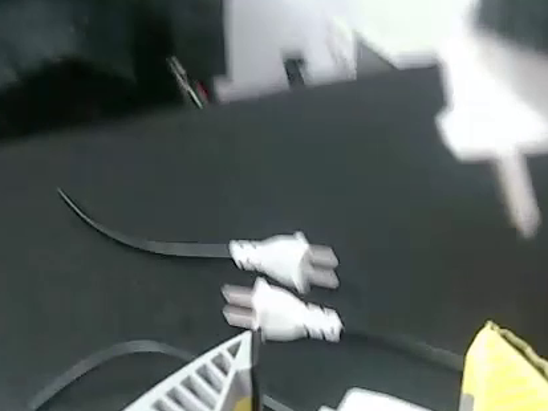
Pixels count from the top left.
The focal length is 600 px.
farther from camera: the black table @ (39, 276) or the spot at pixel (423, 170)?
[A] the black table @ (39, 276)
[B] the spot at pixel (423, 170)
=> [B]
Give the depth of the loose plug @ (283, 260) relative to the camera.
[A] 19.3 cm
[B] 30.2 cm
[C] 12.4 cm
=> [B]
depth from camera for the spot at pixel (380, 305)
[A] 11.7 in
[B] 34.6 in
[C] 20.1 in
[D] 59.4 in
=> [A]
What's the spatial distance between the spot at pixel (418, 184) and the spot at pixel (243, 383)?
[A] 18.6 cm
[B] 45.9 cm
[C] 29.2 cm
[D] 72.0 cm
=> [C]
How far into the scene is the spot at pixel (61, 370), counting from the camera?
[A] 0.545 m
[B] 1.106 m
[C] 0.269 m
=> [C]
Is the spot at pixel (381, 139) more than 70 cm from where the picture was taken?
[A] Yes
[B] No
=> [B]
